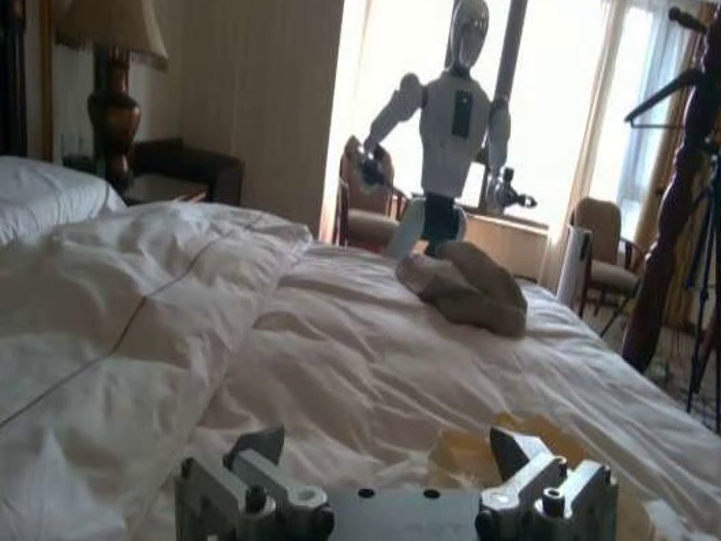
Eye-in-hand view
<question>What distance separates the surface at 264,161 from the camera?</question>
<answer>344 centimeters</answer>
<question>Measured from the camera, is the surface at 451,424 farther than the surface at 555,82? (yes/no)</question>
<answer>No</answer>
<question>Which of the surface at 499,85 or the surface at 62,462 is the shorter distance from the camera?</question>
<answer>The surface at 62,462</answer>
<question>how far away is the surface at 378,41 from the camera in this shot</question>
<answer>439 centimeters</answer>
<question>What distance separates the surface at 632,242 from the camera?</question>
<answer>458 centimeters</answer>
